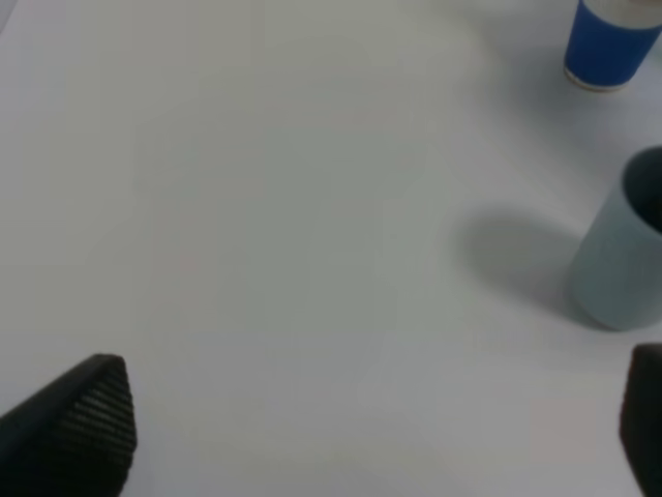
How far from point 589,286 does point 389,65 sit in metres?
0.25

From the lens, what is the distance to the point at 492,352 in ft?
1.23

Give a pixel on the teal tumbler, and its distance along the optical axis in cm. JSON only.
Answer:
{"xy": [621, 259], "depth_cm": 34.3}

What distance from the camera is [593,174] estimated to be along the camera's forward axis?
0.46m

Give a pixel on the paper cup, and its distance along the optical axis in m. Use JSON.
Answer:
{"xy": [610, 47], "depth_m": 0.465}

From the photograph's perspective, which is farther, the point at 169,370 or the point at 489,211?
the point at 489,211

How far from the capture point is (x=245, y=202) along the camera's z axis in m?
0.45

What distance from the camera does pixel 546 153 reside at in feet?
1.56

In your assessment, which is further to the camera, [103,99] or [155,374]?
[103,99]

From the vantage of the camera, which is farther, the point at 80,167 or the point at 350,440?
the point at 80,167

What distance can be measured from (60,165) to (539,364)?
357 mm

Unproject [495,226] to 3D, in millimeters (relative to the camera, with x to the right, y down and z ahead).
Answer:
(114, -13, 434)

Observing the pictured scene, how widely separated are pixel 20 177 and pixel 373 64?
0.29 m

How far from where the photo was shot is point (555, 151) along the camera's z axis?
18.71 inches

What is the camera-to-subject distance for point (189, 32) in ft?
1.82

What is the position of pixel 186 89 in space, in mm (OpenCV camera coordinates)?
(-116, -126, 513)

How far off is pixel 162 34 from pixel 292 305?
29.8 centimetres

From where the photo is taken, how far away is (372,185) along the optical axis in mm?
455

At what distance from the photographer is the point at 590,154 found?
0.47 m
